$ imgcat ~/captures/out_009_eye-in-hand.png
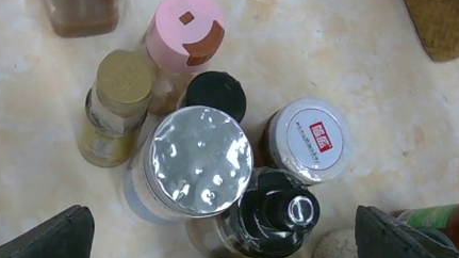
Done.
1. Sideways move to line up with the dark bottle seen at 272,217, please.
Right by 3.0 cm.
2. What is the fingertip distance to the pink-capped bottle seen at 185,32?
17.8 cm.
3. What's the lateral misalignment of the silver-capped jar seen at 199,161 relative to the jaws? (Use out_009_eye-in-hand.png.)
Left by 1.1 cm.
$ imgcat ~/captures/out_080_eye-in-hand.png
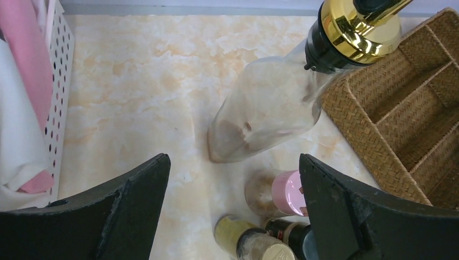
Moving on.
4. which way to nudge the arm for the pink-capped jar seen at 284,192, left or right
Right.
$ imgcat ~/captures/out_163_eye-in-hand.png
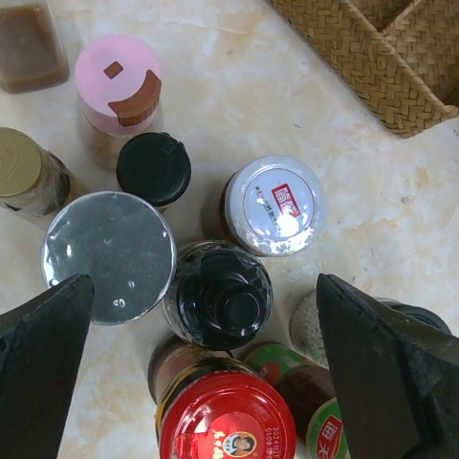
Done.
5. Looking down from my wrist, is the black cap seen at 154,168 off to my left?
Yep.
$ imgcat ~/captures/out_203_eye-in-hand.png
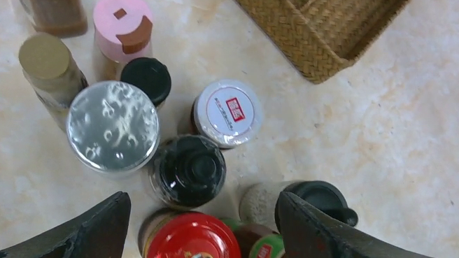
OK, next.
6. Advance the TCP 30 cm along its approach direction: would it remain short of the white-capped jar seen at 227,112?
Nope.
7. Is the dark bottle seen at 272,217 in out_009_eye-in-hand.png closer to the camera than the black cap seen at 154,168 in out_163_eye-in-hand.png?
Nope.
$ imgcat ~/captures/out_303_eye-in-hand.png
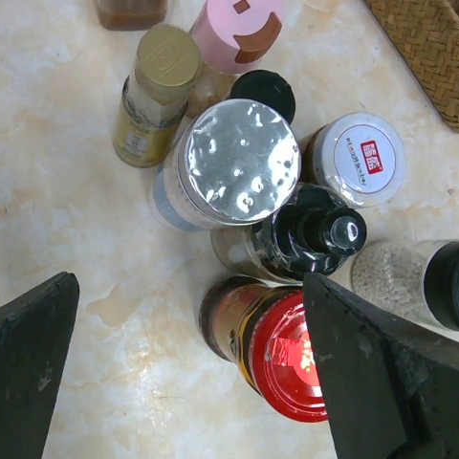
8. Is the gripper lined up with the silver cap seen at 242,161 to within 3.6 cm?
Yep.
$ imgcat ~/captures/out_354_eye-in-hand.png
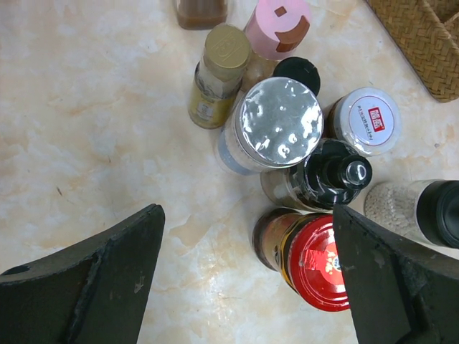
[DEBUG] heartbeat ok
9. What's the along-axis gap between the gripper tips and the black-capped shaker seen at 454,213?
6.1 cm.
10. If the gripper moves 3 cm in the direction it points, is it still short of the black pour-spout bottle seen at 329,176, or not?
Yep.
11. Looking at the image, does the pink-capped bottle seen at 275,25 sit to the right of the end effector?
Yep.
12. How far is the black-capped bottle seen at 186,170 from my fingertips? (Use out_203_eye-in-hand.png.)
5.9 cm.
